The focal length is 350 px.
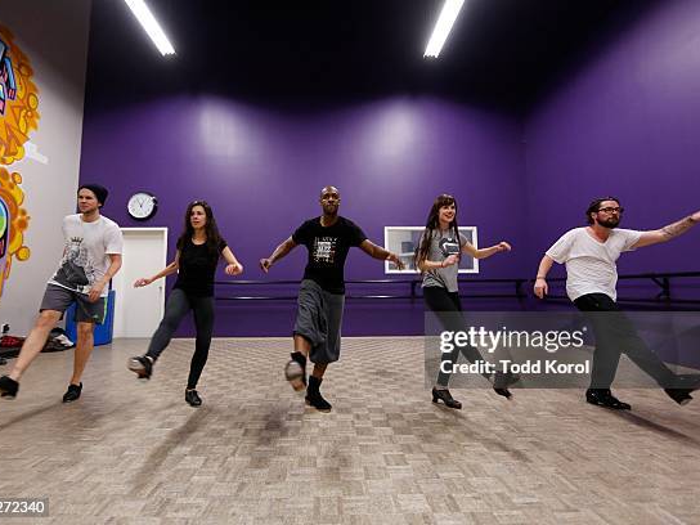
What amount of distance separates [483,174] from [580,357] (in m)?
3.41

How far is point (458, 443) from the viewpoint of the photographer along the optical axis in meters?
1.81

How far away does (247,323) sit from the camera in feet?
19.2

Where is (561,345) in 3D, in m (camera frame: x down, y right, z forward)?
(1.25, 3.20, 5.21)

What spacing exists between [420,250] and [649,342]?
3289mm

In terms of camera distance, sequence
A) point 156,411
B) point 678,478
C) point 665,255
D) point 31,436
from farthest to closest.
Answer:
point 665,255 → point 156,411 → point 31,436 → point 678,478

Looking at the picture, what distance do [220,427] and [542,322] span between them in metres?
5.50

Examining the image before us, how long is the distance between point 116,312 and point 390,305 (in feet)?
15.3

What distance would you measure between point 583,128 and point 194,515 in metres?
6.04

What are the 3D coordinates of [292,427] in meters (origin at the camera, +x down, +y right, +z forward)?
(0.97, -0.33, 2.04)

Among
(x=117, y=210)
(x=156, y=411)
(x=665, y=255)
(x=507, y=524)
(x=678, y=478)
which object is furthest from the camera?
(x=117, y=210)

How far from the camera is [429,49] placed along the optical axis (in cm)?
565

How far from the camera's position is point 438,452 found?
1.70m

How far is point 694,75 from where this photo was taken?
133 inches

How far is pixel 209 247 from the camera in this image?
2.39 metres

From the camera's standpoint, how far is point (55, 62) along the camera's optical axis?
552 cm

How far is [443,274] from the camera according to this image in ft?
8.05

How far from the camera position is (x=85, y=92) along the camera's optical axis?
6.09 metres

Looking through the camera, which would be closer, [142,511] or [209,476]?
[142,511]

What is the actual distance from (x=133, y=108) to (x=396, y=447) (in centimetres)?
697

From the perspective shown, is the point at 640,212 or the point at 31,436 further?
the point at 640,212

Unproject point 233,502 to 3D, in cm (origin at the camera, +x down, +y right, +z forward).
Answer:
(87, -42, 127)

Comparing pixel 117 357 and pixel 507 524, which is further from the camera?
pixel 117 357
